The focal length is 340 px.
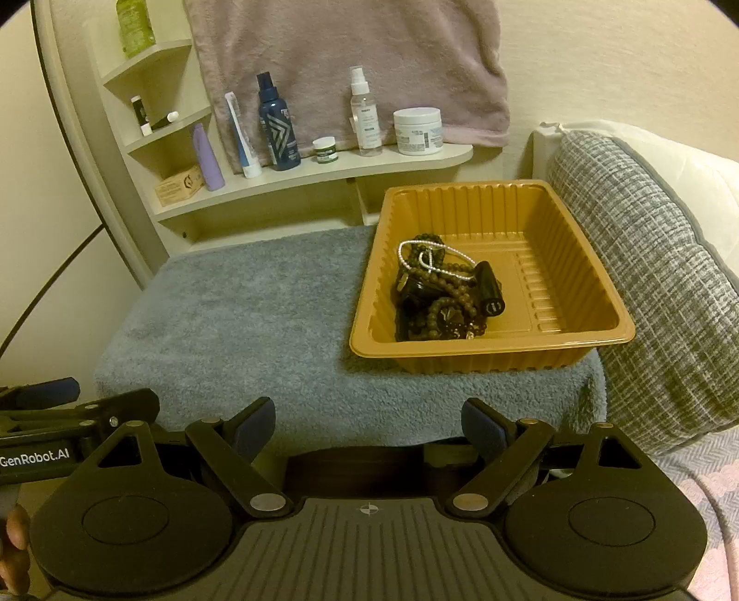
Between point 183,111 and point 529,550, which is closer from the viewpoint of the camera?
point 529,550

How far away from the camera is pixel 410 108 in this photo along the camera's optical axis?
16.21 inches

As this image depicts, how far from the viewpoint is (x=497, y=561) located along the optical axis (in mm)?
39

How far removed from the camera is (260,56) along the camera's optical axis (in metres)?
0.36

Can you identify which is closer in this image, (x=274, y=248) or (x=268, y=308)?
(x=268, y=308)

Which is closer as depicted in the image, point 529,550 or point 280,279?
point 529,550

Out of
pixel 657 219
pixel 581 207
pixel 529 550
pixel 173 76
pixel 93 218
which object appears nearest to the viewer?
pixel 529 550

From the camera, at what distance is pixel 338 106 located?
42.1 centimetres

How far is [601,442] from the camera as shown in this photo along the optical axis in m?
0.07

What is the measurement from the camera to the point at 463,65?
0.36 meters

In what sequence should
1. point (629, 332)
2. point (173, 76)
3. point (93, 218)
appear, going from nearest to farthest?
point (629, 332)
point (173, 76)
point (93, 218)

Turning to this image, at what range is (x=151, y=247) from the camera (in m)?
0.62

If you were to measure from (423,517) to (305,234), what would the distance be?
47.4 centimetres

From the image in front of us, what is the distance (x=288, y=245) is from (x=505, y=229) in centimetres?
29.7

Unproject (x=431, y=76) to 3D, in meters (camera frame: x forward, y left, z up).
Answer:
(0.381, -0.087, 0.327)

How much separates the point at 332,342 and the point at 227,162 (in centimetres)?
37.3

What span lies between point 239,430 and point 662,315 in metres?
0.31

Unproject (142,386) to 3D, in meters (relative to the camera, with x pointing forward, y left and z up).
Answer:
(0.333, 0.262, -0.080)

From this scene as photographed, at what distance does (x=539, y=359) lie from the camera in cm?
24.4

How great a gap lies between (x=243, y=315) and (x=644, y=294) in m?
0.41

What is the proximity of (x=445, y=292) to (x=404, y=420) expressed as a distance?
0.11m

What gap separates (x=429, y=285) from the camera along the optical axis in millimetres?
280

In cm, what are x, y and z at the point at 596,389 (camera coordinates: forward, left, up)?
(25.2, -20.2, -6.4)
